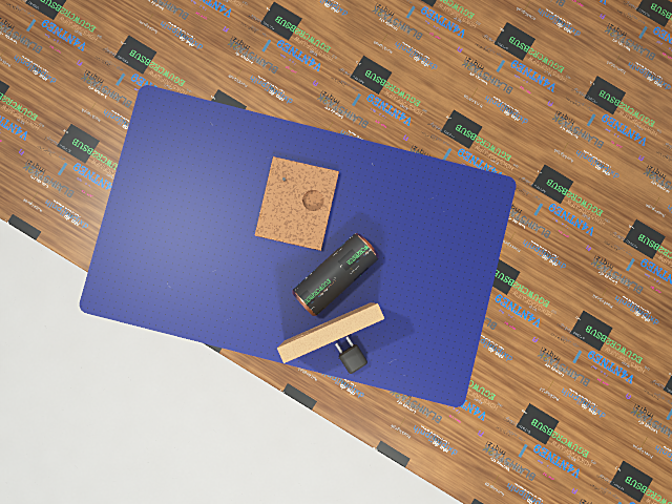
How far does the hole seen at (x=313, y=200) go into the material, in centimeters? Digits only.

1.2

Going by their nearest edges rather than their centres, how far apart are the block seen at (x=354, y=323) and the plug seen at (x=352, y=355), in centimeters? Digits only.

1.0

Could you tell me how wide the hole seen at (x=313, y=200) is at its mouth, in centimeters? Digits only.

3.3

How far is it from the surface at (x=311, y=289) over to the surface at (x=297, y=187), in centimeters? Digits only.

16.2

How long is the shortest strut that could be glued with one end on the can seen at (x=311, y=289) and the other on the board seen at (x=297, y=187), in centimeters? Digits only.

1.8

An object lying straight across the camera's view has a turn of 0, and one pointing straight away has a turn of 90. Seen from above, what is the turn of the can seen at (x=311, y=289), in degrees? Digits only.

42

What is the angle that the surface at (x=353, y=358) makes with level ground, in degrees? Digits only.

1

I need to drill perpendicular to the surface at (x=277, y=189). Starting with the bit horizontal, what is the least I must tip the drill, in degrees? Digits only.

90

